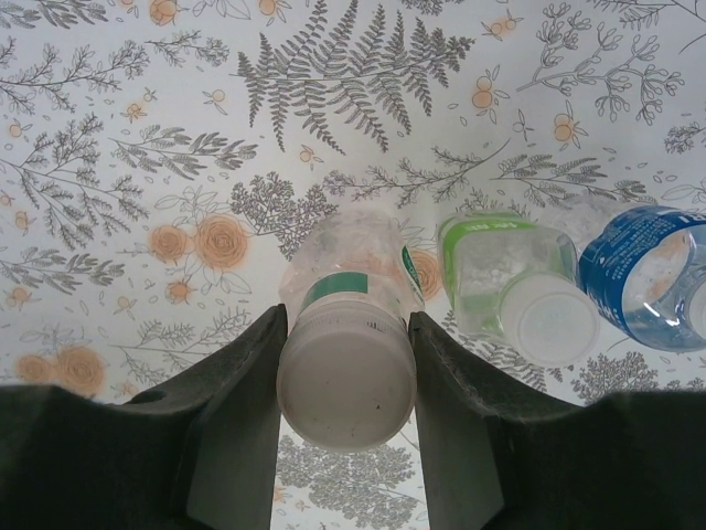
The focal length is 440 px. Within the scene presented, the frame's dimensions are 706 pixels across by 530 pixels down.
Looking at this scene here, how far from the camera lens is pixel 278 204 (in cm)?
31.6

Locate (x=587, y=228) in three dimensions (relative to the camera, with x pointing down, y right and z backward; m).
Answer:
(-0.024, 0.161, -0.300)

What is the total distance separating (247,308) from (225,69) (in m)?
0.174

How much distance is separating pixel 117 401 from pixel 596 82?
17.25 inches

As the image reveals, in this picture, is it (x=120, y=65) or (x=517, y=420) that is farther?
(x=120, y=65)

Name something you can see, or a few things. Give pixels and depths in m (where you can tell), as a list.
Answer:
- clear bottle (348,260)
- white cap (345,380): 0.120 m
- green bottle (485,272): 0.209 m
- blue-labelled bottle (646,272): 0.185 m

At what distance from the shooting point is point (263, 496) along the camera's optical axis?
10.6cm

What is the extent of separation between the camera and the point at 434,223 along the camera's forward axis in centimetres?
30.9

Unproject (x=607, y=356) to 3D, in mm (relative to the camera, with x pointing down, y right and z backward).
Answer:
(69, 187, -319)

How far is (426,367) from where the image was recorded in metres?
0.112

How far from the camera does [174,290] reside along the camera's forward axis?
1.112ft

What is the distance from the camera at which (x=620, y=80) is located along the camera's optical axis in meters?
0.277

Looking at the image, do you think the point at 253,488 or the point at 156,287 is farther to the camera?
the point at 156,287

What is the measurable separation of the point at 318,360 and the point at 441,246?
0.203m

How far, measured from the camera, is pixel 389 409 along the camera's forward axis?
121 mm

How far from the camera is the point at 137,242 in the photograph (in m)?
0.333

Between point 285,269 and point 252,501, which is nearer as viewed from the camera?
point 252,501

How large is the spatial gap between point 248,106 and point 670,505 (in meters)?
0.315
